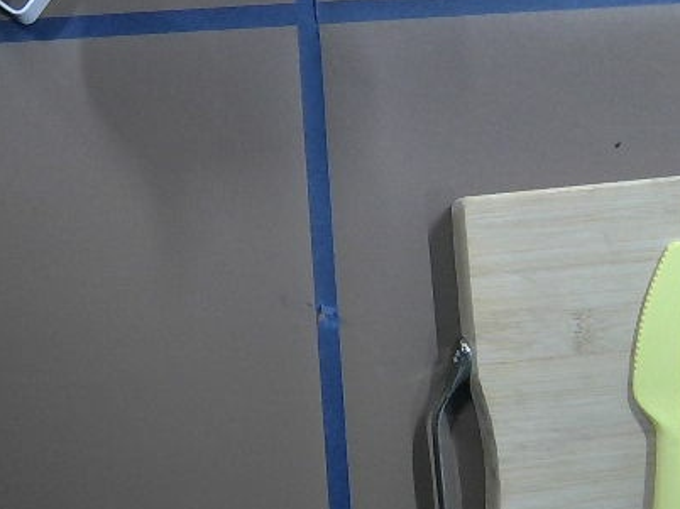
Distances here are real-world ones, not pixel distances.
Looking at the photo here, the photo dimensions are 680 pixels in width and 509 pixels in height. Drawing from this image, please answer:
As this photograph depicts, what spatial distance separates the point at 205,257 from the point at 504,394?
14.2cm

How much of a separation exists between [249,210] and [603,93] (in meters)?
0.166

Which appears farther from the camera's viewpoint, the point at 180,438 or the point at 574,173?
the point at 574,173

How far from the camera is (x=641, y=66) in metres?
0.371

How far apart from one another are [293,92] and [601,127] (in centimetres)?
13.8

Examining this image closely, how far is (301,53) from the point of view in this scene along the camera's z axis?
0.351 meters

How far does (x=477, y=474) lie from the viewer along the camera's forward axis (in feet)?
1.153

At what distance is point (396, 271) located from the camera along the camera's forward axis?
352mm

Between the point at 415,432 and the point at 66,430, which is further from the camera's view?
the point at 415,432

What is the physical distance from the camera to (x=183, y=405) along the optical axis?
13.21 inches

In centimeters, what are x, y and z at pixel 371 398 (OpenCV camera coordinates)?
(1.4, 6.4, 34.7)

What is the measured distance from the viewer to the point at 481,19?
362 mm

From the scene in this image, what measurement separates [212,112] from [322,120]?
0.048m

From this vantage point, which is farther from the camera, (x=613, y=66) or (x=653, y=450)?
(x=613, y=66)

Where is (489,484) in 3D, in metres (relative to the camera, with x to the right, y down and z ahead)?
(0.065, 0.100, 0.345)

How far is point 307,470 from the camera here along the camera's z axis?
0.342m

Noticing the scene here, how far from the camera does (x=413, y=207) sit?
0.354 m

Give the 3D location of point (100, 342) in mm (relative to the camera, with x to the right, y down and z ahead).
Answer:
(-104, 38, 332)

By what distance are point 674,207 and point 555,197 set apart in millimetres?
52

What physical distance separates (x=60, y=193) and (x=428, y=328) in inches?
6.76

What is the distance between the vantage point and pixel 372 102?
0.354 meters
